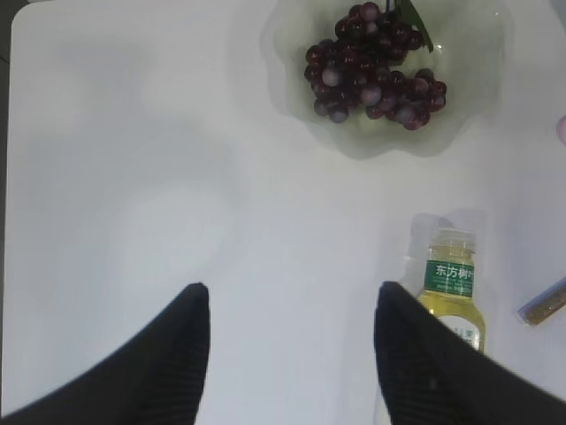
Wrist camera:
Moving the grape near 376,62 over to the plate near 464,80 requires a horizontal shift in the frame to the right.
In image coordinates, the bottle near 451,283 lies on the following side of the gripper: right.
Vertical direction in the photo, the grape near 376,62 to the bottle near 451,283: down.
